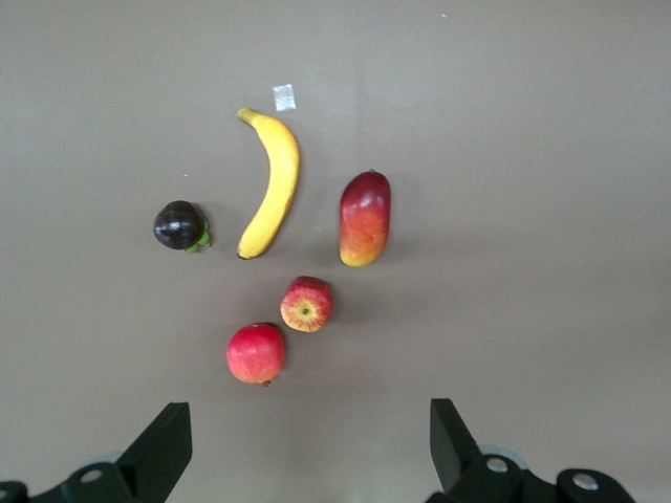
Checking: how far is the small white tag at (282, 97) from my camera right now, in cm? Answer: It's about 51.0 cm away.
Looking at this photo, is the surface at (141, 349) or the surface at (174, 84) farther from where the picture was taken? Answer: The surface at (141, 349) is more distant.
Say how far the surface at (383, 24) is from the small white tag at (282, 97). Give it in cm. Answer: My estimate is 15.0 cm.
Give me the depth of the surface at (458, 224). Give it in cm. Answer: Close to 54.2 cm.
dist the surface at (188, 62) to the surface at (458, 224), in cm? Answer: It's about 40.3 cm.
